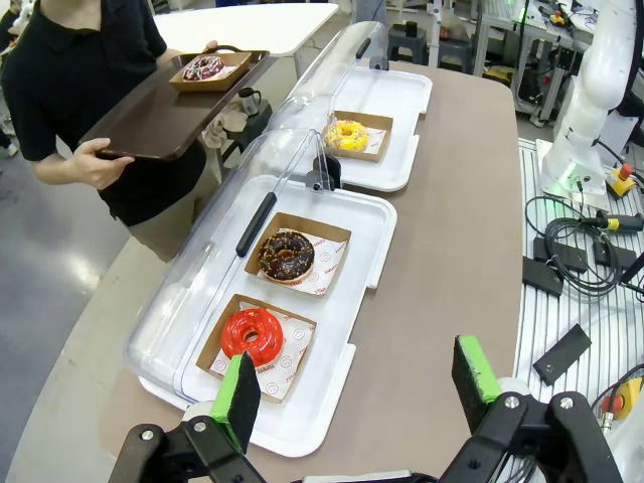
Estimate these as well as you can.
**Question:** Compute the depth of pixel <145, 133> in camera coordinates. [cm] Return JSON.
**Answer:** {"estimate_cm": 60.0}

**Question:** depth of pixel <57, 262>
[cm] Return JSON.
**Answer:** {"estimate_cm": 175.3}

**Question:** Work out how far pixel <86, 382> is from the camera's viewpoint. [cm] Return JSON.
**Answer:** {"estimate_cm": 134.5}

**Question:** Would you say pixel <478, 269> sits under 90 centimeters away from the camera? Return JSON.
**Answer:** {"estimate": true}

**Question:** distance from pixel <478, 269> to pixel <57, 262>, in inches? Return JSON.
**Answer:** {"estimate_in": 84.9}

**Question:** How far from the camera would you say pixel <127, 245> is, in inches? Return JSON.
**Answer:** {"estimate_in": 69.8}

